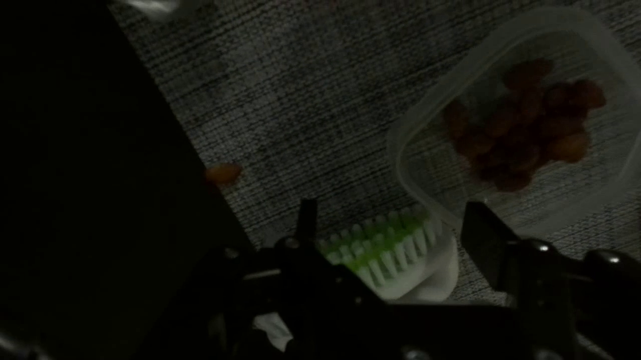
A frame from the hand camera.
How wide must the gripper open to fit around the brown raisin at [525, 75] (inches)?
0.5 inches
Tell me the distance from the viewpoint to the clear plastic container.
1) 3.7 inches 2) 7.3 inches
2)
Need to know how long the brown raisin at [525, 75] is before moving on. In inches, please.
0.9 inches
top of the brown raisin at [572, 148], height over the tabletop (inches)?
0.8 inches
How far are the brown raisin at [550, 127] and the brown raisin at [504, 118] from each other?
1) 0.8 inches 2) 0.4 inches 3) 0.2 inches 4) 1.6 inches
1)
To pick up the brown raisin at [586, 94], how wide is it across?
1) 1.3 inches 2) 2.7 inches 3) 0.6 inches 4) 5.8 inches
3)
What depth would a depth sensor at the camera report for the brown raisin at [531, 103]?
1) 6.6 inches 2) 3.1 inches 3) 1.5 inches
1)
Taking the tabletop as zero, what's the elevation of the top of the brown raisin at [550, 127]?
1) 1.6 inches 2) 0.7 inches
2)
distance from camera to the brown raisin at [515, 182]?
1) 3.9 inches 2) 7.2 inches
2)
